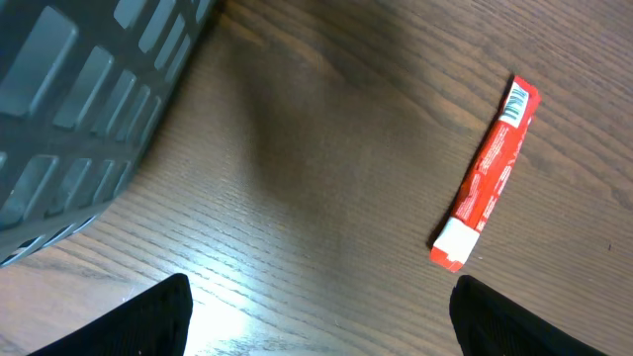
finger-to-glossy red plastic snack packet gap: 194 millimeters.
